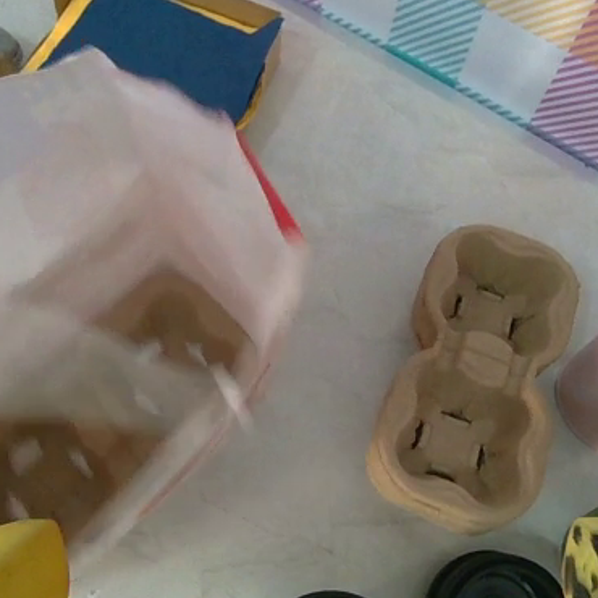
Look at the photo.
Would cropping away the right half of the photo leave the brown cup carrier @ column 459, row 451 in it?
no
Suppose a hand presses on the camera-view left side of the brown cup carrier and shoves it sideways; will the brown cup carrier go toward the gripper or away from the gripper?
away from the gripper
